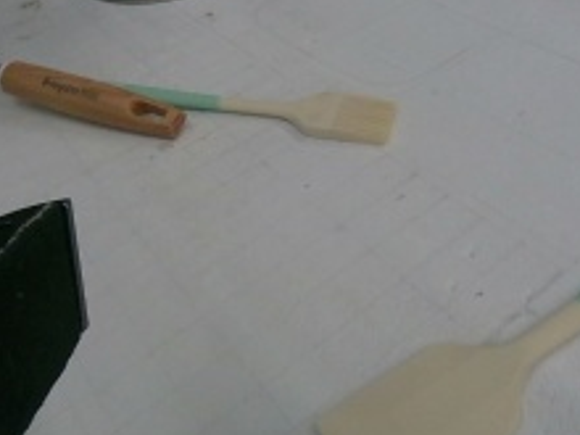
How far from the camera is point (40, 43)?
1.312 ft

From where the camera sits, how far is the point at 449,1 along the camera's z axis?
38.1 cm

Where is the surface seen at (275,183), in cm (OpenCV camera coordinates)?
(-0.7, -1.7, 27.6)

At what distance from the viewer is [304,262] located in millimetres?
241

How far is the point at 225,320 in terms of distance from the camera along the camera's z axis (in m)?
0.226

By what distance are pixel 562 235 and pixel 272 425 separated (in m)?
0.140

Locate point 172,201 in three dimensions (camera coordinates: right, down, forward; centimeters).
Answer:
(-5.6, -0.8, 27.5)

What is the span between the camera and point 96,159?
30.3cm

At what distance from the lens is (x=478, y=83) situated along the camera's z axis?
31.4cm

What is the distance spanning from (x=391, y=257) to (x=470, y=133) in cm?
9.0

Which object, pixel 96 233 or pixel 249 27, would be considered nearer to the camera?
pixel 96 233

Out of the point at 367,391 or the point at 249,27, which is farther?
the point at 249,27

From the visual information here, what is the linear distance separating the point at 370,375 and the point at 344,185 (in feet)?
0.318

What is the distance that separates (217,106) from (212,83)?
0.104ft

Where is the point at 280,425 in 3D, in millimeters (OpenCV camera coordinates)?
(-3, 70, 195)

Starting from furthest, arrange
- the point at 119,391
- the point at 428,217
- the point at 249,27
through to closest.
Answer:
1. the point at 249,27
2. the point at 428,217
3. the point at 119,391

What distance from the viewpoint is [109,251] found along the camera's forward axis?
25.7 centimetres

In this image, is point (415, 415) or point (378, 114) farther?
point (378, 114)

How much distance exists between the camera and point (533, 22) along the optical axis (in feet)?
1.155

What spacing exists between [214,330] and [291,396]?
1.61 inches

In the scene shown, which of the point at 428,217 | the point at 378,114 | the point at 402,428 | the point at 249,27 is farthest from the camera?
the point at 249,27

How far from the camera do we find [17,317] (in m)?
0.071

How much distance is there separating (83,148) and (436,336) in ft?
0.687
